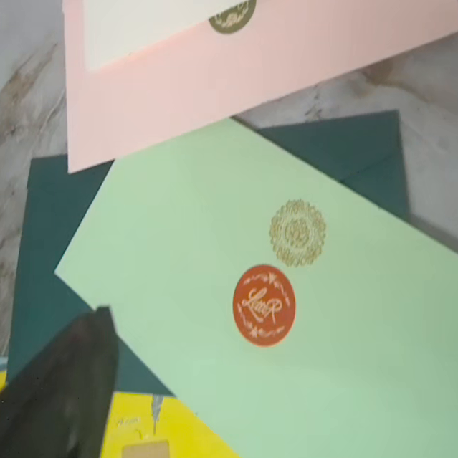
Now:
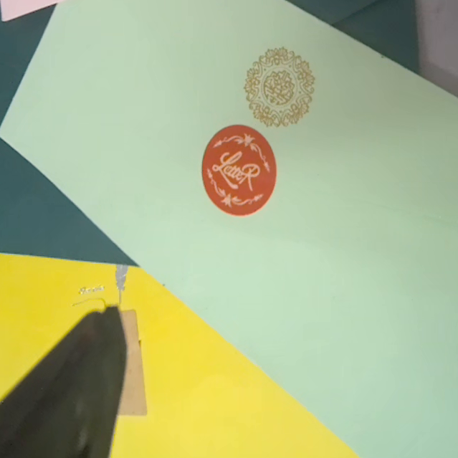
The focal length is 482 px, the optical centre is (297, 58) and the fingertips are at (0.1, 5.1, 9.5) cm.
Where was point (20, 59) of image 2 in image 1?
[80, 206]
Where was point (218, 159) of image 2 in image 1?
[246, 295]
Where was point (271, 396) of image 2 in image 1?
out of view
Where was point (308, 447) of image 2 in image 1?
out of view
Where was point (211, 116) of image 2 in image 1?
[241, 257]
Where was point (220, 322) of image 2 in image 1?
[246, 449]
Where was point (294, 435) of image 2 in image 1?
out of view
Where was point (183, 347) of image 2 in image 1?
out of view
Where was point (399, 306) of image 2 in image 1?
[401, 430]
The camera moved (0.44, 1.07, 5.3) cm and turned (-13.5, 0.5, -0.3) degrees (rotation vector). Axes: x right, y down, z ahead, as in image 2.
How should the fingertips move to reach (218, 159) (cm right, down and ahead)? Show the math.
Match in image 1: (246, 295)
Lens distortion: small
Without the rotation = (246, 295) rotated by (13.5, -0.5, 0.3) degrees = (245, 166)
Shift in x = 245 - 218 = 27 px
Pixels from centre = 245 - 297 = -52 px
Depth = (focal length × move right - pixels from centre × move ahead) / shift = (482 × 0.44 - (-52) × 5.3) / 27 = (212.08 - (-275.6)) / 27 = 487.68 / 27 = 18.1 cm
Right of the camera ≈ -3.0 cm
Down from the camera ≈ 3.5 cm
Offset = (right, down, depth) - fingertips = (-3.0, 3.5, 18.1) - (0.1, 5.1, 9.5) = (-3.1, -1.6, 8.6) cm
Between the fingers? no
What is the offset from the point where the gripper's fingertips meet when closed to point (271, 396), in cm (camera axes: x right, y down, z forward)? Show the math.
Match in image 1: out of view, so can't triangulate
Estimated depth ≈ 17.0 cm
Right of the camera ≈ -0.9 cm
Down from the camera ≈ 11.2 cm
Offset = (right, down, depth) - fingertips = (-0.9, 11.2, 17.0) - (0.1, 5.1, 9.5) = (-1.0, 6.1, 7.5) cm
Between the fingers? no
